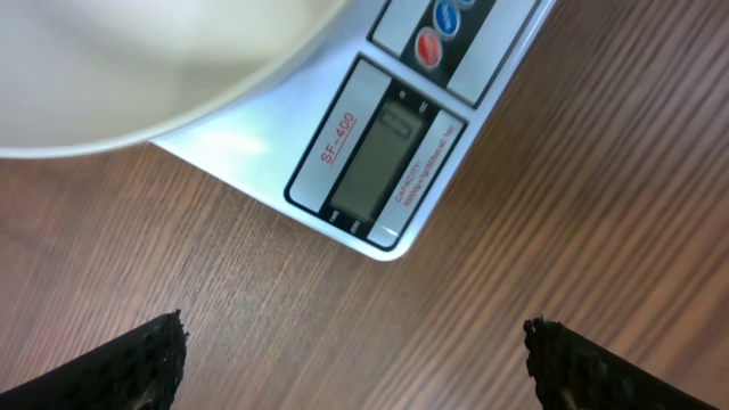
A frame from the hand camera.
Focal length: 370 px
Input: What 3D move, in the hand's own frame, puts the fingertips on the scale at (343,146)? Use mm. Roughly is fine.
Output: 9 millimeters to the left, 27 millimeters up, 78 millimeters forward
